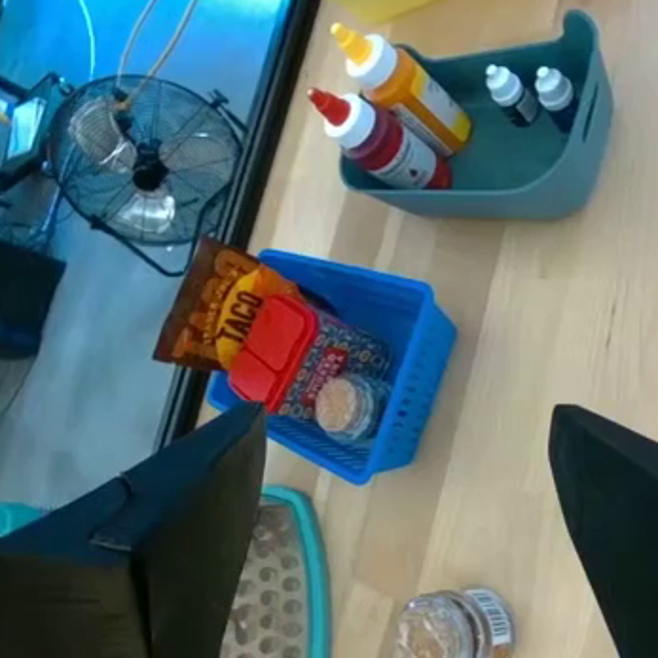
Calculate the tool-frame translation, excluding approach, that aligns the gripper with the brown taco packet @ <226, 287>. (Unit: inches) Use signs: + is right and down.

-3.4, 2.0

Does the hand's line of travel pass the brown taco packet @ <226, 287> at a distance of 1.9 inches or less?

No.

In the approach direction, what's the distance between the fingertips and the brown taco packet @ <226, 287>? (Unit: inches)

10.2

